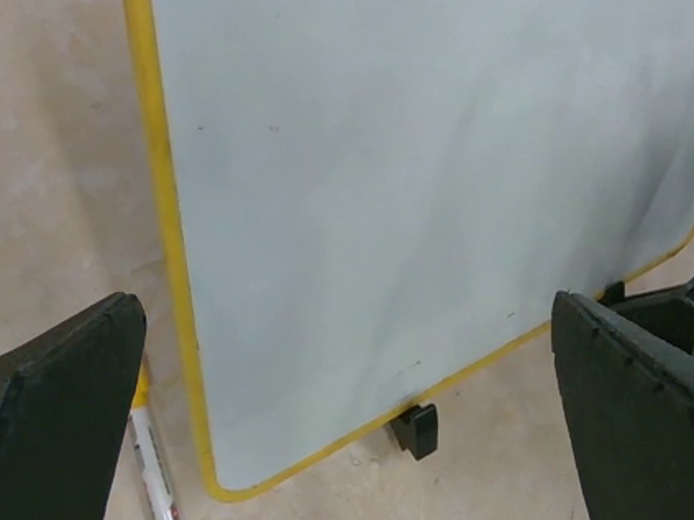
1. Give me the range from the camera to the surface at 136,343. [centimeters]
14.8
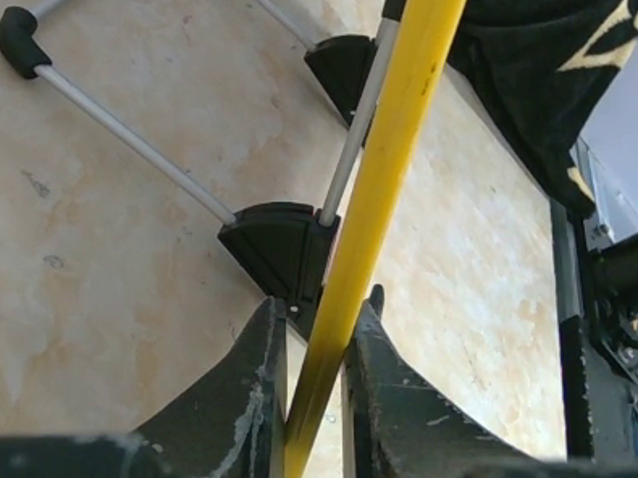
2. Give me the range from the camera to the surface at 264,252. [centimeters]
25.1
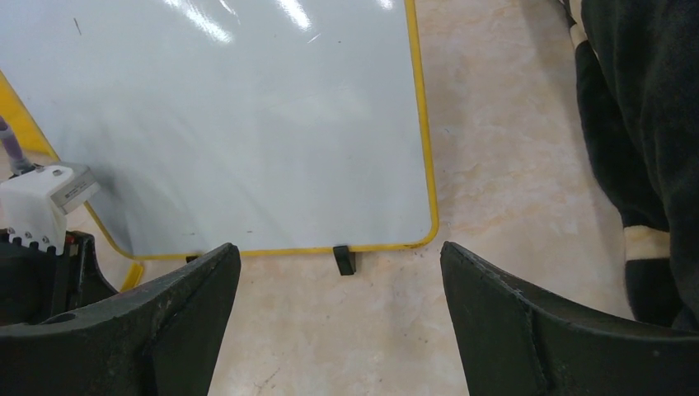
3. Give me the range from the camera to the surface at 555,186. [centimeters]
33.1
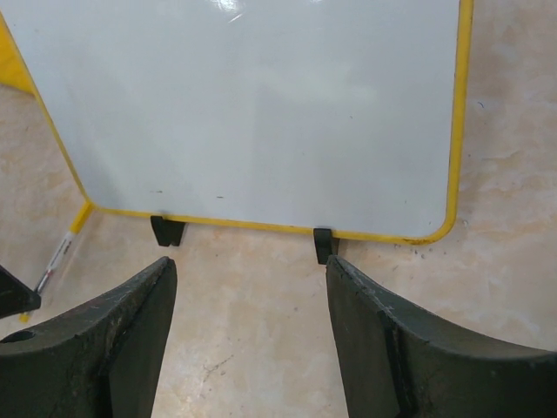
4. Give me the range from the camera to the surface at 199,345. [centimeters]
31.3
